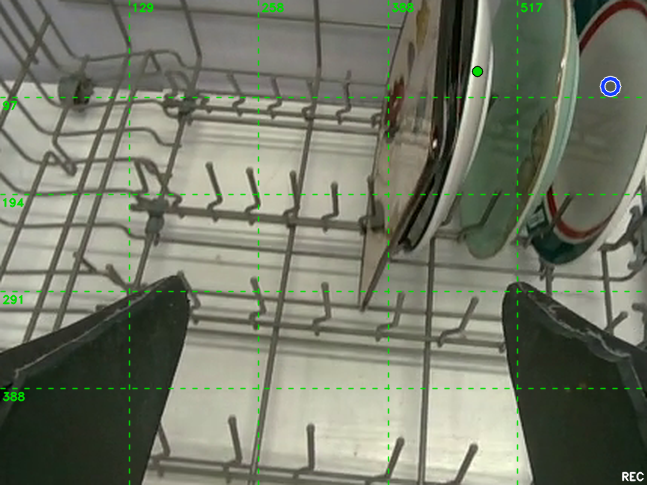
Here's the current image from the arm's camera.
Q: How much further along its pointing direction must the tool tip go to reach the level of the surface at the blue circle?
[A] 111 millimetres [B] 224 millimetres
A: B
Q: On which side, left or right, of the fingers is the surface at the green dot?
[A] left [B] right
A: B
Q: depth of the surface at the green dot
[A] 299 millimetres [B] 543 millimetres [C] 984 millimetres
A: A
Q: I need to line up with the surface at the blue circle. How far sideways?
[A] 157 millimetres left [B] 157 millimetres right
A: B
